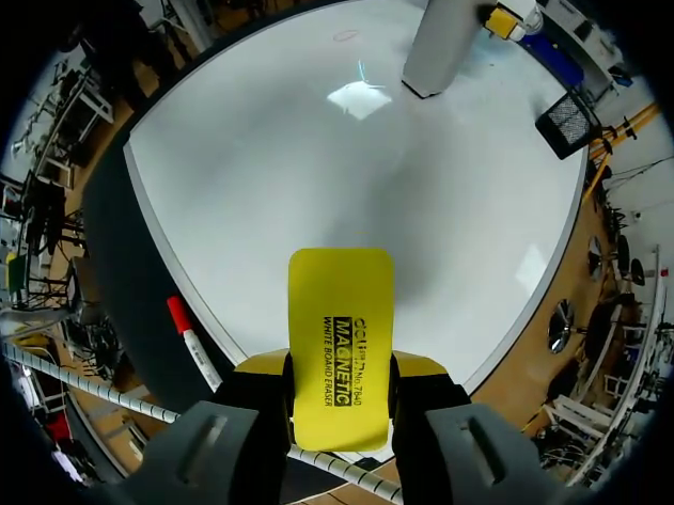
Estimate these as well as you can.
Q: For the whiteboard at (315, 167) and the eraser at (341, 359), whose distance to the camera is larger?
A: The whiteboard
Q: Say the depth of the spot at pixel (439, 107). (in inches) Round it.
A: 8in
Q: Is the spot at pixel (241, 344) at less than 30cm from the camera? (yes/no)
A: Yes
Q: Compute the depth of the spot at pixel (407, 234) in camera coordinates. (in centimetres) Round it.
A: 18cm
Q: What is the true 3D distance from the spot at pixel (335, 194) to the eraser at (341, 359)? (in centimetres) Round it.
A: 14cm
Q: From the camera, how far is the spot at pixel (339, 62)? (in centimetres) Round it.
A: 21cm
